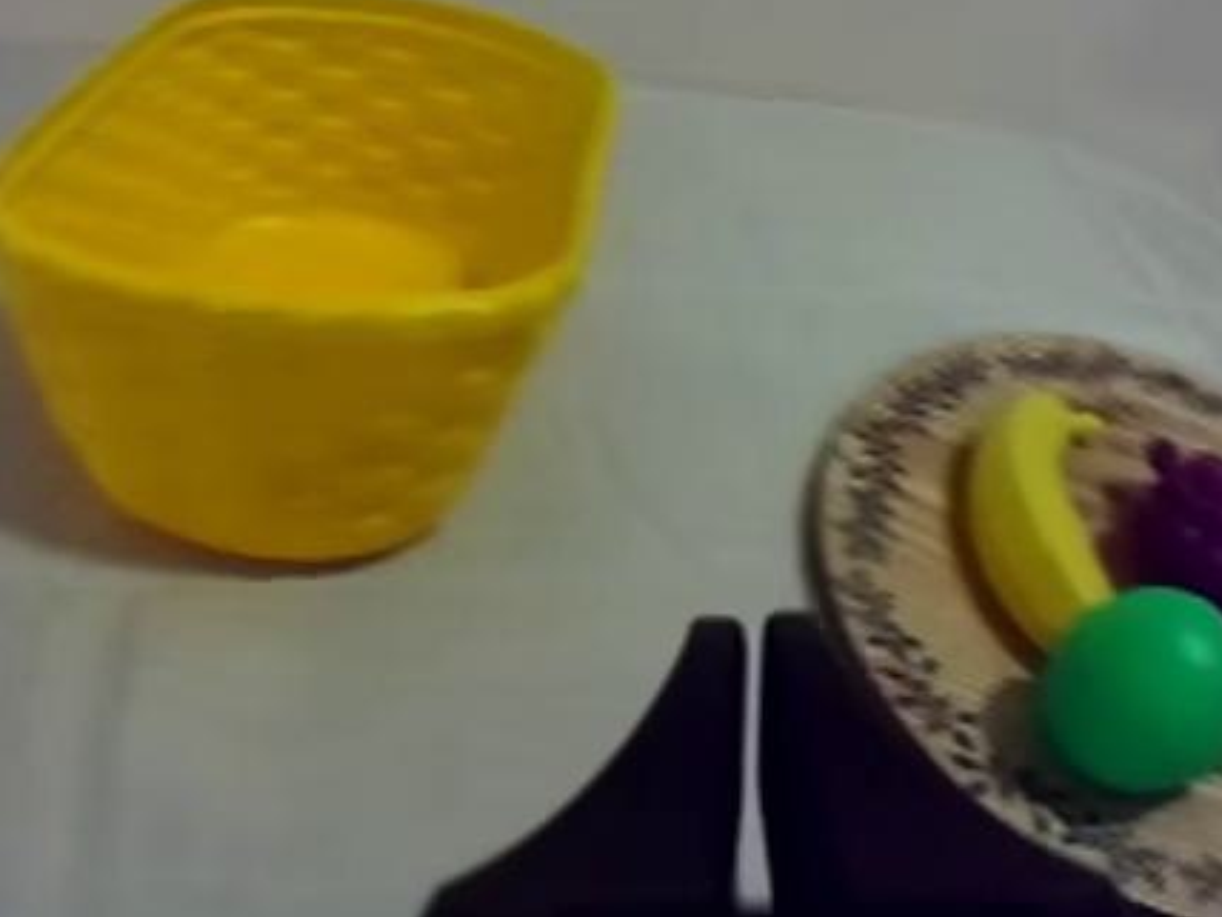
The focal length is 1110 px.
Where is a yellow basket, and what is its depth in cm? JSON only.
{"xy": [289, 252], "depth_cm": 46.0}
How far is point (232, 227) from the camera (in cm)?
45.4
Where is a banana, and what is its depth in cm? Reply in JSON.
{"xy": [1029, 515], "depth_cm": 38.8}
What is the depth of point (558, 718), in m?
0.322
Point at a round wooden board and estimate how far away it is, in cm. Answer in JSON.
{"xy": [877, 507], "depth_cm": 41.7}
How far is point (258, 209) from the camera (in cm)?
46.4
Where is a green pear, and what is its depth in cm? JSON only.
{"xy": [1149, 687], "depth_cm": 30.4}
